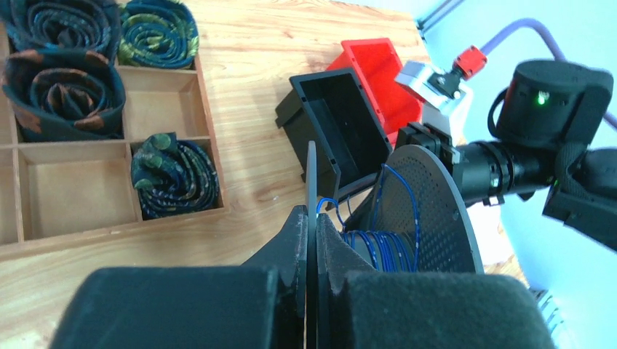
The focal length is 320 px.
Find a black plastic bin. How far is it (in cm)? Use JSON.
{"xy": [327, 115], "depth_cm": 52.1}
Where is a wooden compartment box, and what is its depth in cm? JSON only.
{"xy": [67, 192], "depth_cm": 30.9}
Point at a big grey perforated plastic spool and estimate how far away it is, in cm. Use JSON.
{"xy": [448, 245], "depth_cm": 13.6}
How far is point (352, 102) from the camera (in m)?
0.486
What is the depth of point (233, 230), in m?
0.389
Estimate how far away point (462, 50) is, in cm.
78.1
